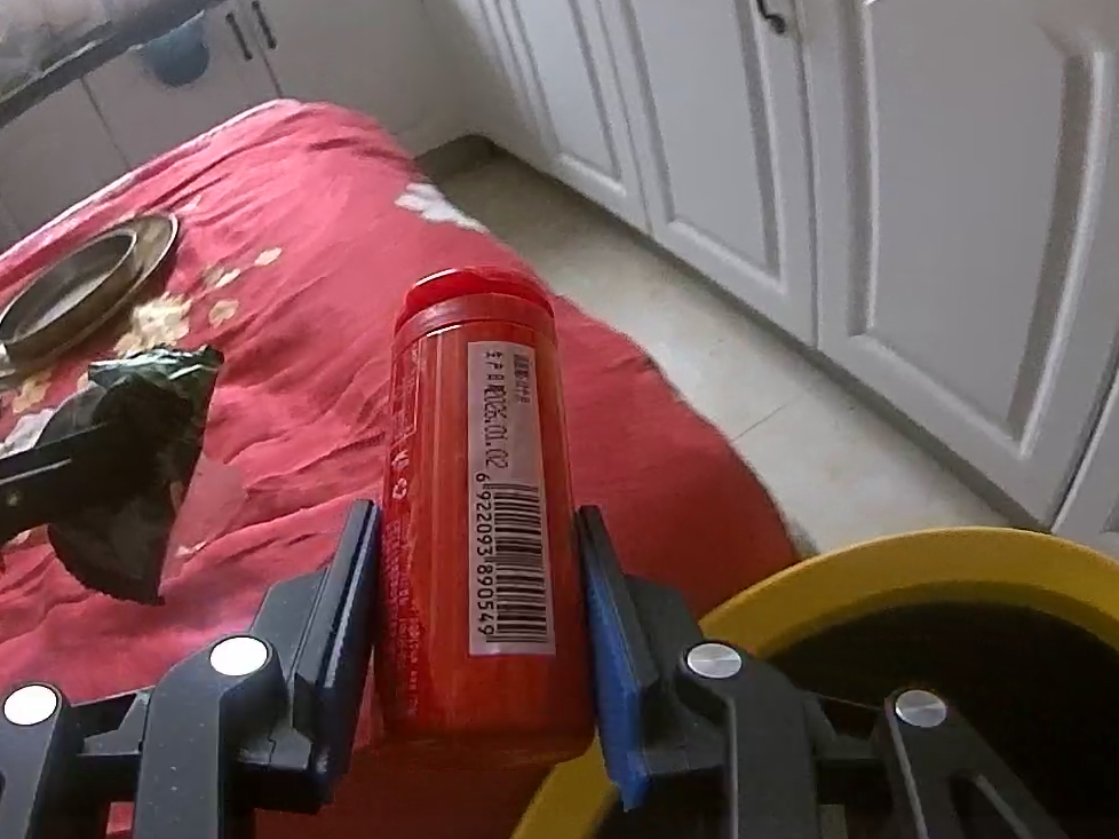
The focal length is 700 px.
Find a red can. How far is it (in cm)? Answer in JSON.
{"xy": [484, 640], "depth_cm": 9.1}
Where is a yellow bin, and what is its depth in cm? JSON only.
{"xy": [1044, 603], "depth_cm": 17.3}
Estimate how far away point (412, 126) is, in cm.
176.3
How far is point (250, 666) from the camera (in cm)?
7.6
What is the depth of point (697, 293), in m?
1.162
